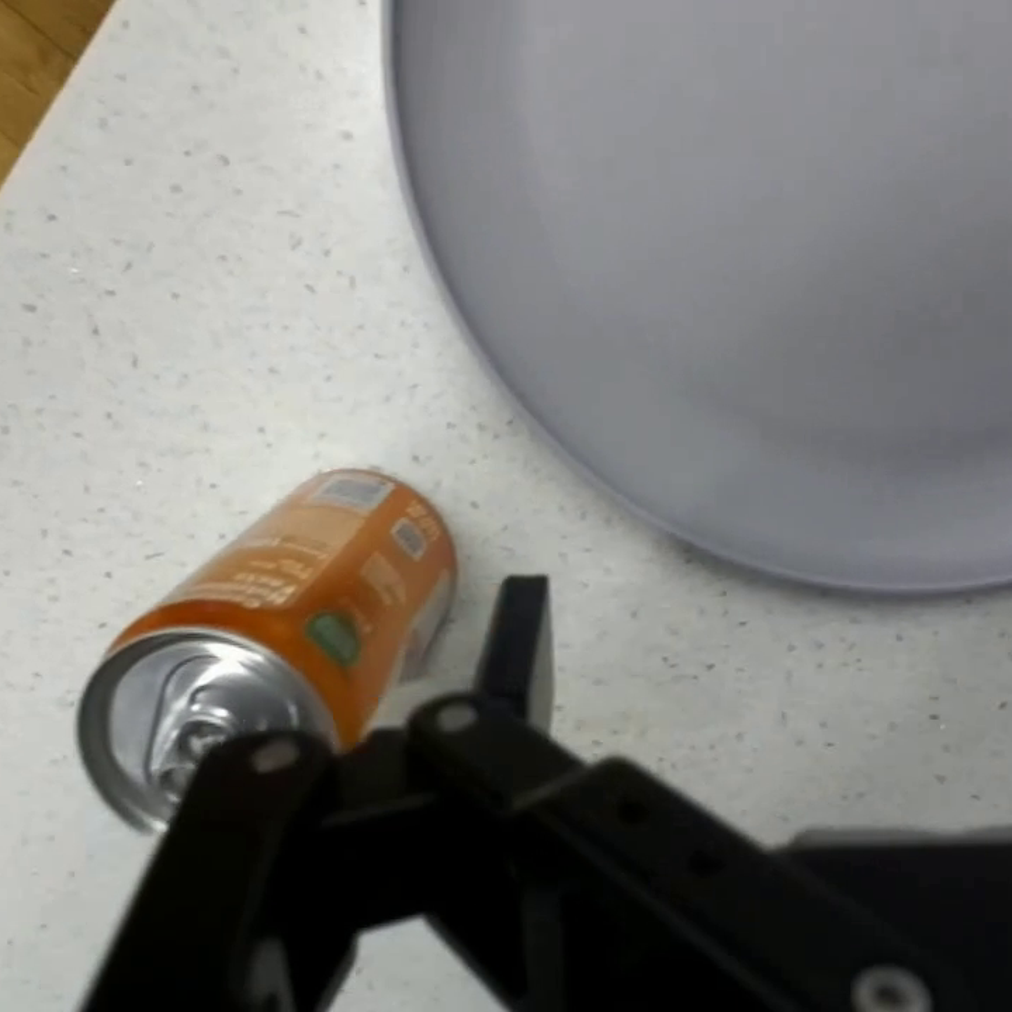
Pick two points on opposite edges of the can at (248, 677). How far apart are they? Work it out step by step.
Physical size ~ 10.8 cm
Opposite edges: (101, 798), (443, 518)
Apparent size = sqrt((443 - 101)**2 + (798 - 518)**2) = 442 px
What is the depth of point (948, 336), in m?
0.266
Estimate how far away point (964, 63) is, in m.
0.247
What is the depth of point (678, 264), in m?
0.264
